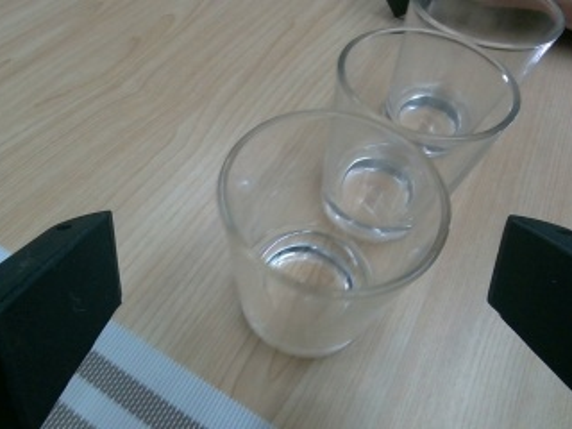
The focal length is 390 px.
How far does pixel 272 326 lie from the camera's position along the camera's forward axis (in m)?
0.157

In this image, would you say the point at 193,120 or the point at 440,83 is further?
the point at 193,120

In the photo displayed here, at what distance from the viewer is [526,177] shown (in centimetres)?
24.9

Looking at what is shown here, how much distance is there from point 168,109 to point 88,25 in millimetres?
130

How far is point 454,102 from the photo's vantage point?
20.5 centimetres

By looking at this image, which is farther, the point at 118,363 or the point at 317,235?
the point at 317,235

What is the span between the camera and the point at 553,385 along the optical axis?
0.178 m

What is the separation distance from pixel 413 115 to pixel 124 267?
180 mm

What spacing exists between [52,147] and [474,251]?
0.847ft

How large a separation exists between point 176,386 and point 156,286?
49mm

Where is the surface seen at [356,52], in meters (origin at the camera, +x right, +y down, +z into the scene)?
(0.032, -0.075, 0.180)

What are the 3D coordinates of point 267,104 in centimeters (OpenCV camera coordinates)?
(-1.3, -7.7, 27.2)

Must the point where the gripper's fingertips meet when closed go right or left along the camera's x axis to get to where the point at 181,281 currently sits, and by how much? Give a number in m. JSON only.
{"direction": "left", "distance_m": 0.057}

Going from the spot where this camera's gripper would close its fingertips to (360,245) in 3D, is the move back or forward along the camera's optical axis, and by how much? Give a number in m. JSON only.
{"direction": "forward", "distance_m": 0.084}

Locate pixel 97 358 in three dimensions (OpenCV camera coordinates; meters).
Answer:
(-0.084, 0.064, 0.169)

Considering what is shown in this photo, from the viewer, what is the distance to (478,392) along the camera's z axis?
17.4 centimetres

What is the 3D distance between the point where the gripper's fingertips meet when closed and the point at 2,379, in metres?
0.077

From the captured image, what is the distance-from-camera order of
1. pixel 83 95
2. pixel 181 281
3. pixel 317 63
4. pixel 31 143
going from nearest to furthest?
pixel 181 281
pixel 31 143
pixel 83 95
pixel 317 63

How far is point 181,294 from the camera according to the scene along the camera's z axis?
189mm

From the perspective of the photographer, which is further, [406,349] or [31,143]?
[31,143]

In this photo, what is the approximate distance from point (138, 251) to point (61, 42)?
0.211m

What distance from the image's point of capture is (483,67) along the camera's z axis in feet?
0.594

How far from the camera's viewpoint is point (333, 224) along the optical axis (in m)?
0.199

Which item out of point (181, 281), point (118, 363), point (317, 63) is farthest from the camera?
point (317, 63)

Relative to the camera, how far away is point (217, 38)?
0.314 m

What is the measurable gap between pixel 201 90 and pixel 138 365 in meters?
0.189

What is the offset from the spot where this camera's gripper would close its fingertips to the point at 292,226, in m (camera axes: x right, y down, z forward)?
(-0.001, -0.002, 0.090)
